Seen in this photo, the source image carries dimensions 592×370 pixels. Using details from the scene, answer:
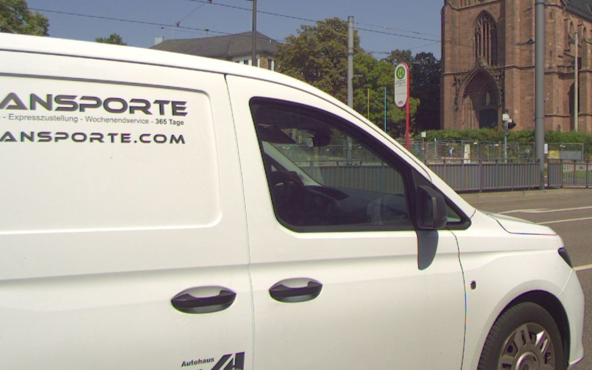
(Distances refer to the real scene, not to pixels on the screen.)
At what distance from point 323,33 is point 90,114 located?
234ft

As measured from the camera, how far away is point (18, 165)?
64.0 inches

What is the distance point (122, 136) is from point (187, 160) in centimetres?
23

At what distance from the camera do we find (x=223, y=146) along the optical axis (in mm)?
1906

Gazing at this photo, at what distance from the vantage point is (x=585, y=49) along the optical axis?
228 feet

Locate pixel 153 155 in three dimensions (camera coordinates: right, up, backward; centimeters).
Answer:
(-47, 10, -172)

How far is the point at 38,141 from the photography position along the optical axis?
1.63 meters

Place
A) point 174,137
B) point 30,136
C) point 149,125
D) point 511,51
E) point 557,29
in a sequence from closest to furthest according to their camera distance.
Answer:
point 30,136
point 149,125
point 174,137
point 511,51
point 557,29

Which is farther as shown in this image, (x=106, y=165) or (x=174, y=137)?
(x=174, y=137)

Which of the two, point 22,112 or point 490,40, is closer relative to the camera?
point 22,112

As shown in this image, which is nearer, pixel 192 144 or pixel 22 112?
pixel 22 112

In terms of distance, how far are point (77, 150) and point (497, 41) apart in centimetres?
7387

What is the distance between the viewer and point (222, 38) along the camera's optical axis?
1.97 m

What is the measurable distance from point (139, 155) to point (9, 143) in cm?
38

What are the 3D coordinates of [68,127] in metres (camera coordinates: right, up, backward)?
(-0.72, 0.17, -1.63)

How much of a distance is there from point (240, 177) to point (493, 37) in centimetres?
7296

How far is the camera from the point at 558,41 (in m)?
71.4

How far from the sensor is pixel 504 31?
2572 inches

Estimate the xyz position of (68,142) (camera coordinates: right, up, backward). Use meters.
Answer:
(-0.71, 0.13, -1.62)

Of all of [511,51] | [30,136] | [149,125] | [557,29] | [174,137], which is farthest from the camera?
[557,29]

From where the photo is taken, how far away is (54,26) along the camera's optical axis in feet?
5.50

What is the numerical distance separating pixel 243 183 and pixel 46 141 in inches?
62.7

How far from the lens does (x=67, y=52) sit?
1.70 m
